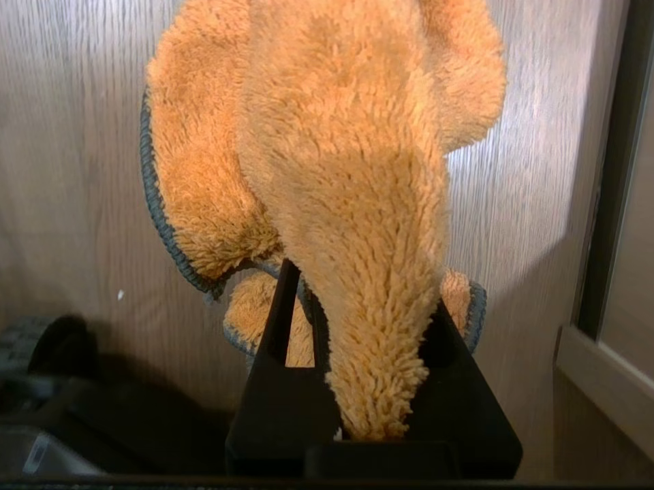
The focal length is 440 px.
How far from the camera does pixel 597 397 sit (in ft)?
1.64

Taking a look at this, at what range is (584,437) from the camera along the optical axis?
2.053 feet

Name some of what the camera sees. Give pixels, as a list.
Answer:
- cloth (346,171)

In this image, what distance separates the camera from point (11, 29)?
474mm

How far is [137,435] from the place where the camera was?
1.255 feet

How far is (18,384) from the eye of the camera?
379 millimetres

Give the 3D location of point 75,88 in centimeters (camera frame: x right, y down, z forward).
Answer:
(-29.8, -18.4, 49.1)

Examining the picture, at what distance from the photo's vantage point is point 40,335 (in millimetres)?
466

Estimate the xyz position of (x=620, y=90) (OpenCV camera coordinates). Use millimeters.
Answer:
(336, -178, 504)

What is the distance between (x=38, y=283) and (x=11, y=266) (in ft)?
0.13

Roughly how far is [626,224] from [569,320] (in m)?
0.16

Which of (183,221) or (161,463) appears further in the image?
(161,463)

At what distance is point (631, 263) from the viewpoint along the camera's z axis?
1.583 feet

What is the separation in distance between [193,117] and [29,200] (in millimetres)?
533

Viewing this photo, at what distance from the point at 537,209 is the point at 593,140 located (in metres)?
0.10

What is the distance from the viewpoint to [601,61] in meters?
0.51

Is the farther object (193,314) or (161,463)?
(193,314)

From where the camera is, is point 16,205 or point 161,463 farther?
point 16,205
